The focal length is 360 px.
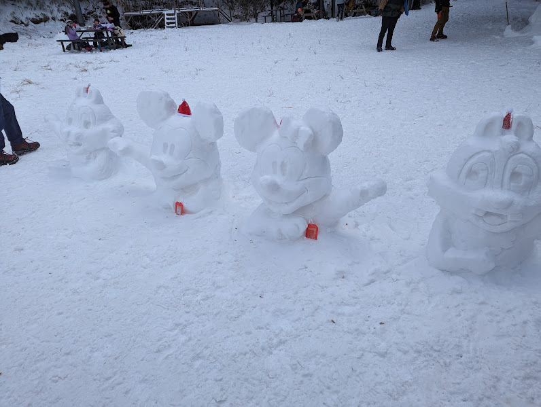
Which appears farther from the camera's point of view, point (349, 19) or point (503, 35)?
point (349, 19)

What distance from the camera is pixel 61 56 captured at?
9.22m

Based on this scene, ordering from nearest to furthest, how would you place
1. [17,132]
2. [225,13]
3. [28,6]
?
[17,132] < [28,6] < [225,13]

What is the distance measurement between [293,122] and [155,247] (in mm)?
1258

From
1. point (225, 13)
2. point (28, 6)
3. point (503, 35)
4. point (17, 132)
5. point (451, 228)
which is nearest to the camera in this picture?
point (451, 228)

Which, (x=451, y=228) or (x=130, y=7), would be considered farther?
(x=130, y=7)

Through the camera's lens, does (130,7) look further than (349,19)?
Yes

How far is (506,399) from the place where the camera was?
146 centimetres

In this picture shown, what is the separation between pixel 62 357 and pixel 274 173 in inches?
56.5

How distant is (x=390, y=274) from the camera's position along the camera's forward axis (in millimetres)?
2117

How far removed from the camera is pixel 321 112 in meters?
2.03

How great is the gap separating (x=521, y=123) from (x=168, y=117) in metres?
2.18

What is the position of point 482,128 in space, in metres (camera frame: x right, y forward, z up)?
(1.03, 1.76, 0.37)

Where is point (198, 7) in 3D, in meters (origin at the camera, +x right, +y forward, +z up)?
(-3.24, 16.28, 8.88)

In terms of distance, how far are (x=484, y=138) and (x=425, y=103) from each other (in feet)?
11.2

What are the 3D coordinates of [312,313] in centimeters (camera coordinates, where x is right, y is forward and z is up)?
(23, 191, -58)

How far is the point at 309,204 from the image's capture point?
2.31 metres

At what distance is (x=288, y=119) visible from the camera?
2080 mm

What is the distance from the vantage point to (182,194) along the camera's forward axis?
2.80 m

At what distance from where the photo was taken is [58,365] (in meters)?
1.69

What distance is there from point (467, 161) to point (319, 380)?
1255mm

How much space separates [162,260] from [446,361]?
1701mm

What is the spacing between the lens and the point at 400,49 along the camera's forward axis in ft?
25.8
